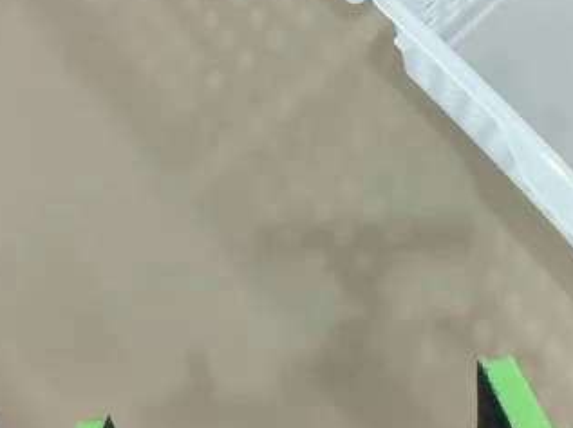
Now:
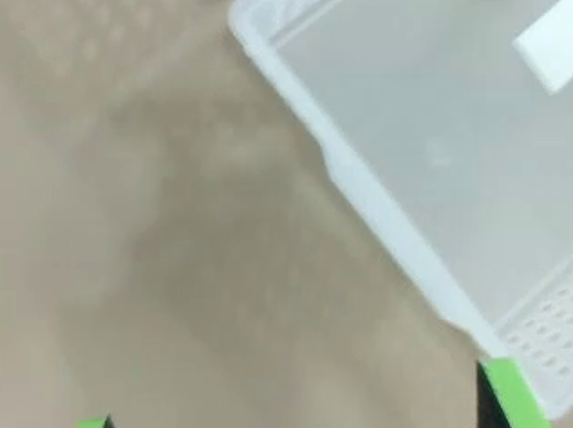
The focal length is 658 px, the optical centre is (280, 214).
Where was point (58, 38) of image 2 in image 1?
[177, 71]
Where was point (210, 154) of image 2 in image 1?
[366, 194]
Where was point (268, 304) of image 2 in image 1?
[447, 379]
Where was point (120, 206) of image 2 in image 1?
[258, 264]
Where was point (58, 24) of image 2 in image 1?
[176, 54]
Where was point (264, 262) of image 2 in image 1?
[441, 326]
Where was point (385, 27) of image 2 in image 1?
[561, 29]
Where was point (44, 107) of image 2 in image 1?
[163, 150]
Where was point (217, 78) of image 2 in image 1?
[369, 103]
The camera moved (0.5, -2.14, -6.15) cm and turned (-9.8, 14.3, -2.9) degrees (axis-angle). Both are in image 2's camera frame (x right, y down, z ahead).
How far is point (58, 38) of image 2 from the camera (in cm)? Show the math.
Match in image 1: (177, 71)
Lens distortion: too large to triangulate
Depth ≈ 29.1 cm
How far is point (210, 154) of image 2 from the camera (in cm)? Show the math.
Match in image 1: (366, 194)
Lens distortion: small
Corrected for the turn = (366, 194) rotated by (9.8, -14.3, 2.9) degrees = (204, 79)
Parallax in y = 79 - 154 = -75 px
Pixels from centre = 79 - 214 = -135 px
Depth = (focal length · move down - pixels from centre · move ahead) / parallax = (658 · (-2.14) - (-135) · (-6.15)) / (-75) = (-1408.12 - 830.25) / (-75) = -2238.37 / (-75) = 29.8 cm
